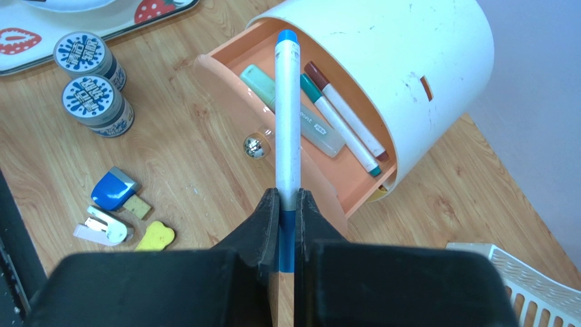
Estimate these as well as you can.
Input: Work out how far the point at (315,32) is from the camera's viewpoint.
Output: That's 23.0 centimetres.
Input: How far from the camera would you say the point at (171,160) is?
Output: I'd say 43.5 centimetres.
Input: what depth is the point at (210,111) at
Output: It's 46.3 centimetres away.
Input: please estimate depth for the point at (267,103)
Output: 27.1 centimetres or so.
Input: Under 30 centimetres from the camera, the point at (226,188)? Yes or no?
Output: No.
Input: Estimate the true distance between the point at (210,111) and the point at (118,92).
Output: That's roughly 13.0 centimetres.
